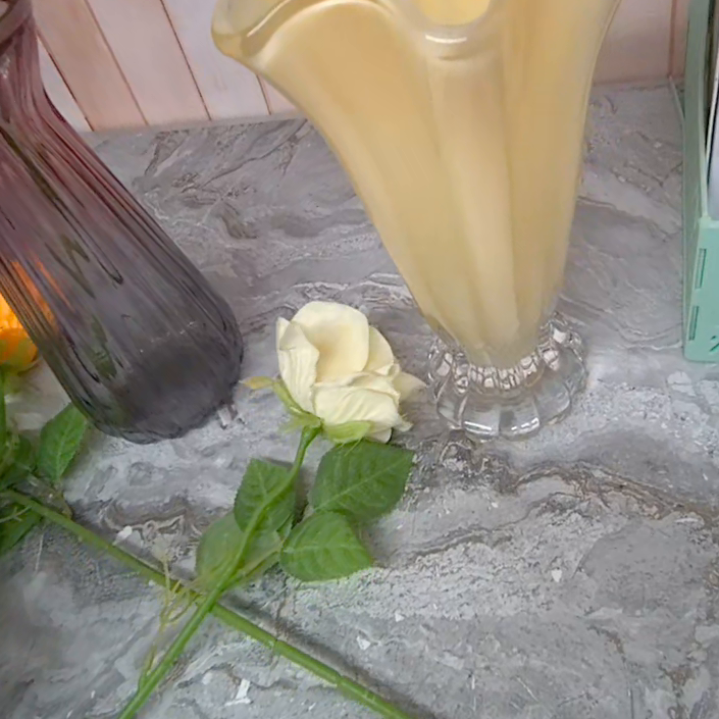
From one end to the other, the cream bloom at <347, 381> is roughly 7.8 centimetres.
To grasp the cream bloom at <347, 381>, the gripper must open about 5.5 centimetres.
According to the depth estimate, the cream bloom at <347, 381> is 35.1 centimetres from the camera.
